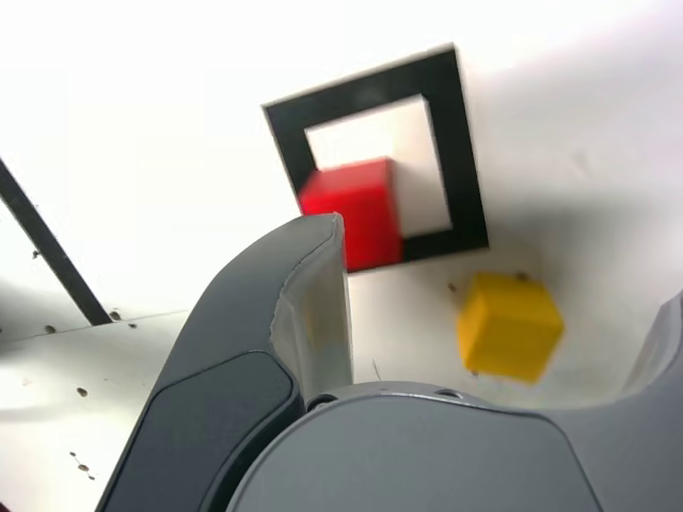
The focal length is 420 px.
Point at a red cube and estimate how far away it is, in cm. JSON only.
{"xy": [356, 191], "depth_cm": 18.3}
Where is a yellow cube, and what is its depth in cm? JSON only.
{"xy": [510, 325], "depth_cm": 20.4}
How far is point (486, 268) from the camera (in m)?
0.236
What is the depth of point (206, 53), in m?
0.204
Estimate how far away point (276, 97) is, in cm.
20.9
